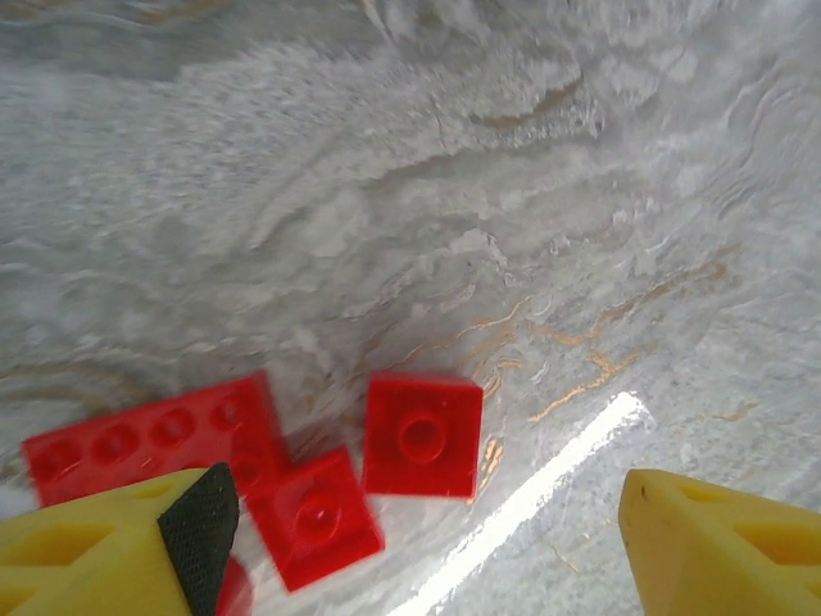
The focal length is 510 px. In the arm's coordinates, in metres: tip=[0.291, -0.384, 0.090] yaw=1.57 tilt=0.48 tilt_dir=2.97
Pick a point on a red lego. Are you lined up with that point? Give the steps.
Red lego: at (423, 426)
Going straight down, the gripper lands at: (408, 439)
Offset right in the picture ~ 0.004 m
Offset up in the picture ~ 0.004 m
Picture right, in the arm's axes = (cos(yaw), sin(yaw)) = (cos(1.57), sin(1.57)) = (0.001, 1.000)
Picture up, in the arm's axes = (-sin(yaw), cos(yaw)) = (-1.000, 0.001)
Move = offset right * picture right + offset up * picture up = 0.004 * (0.001, 1.000) + 0.004 * (-1.000, 0.001) = (-0.004, 0.004) m
Goal = tip + move = (0.291, -0.384) + (-0.004, 0.004) = (0.287, -0.380) m
Length of the move = sqrt((-0.004)**2 + 0.004**2) = 0.006 m
Lined up (within 0.02 m)? 0.006 < 0.02, so yes
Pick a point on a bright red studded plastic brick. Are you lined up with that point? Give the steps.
Bright red studded plastic brick: at (226, 422)
Going straight down, the gripper lands at: (408, 439)
Offset right in the picture ~ -0.051 m
Offset up in the picture ~ 0.005 m
Picture right, in the arm's axes = (cos(yaw), sin(yaw)) = (cos(1.57), sin(1.57)) = (0.001, 1.000)
Picture up, in the arm's axes = (-sin(yaw), cos(yaw)) = (-1.000, 0.001)
Move = offset right * picture right + offset up * picture up = -0.051 * (0.001, 1.000) + 0.005 * (-1.000, 0.001) = (-0.005, -0.051) m
Goal = tip + move = (0.291, -0.384) + (-0.005, -0.051) = (0.286, -0.435) m
Length of the move = sqrt((-0.005)**2 + (-0.051)**2) = 0.051 m
Lined up (within 0.02 m)? 0.051 >= 0.02, so no
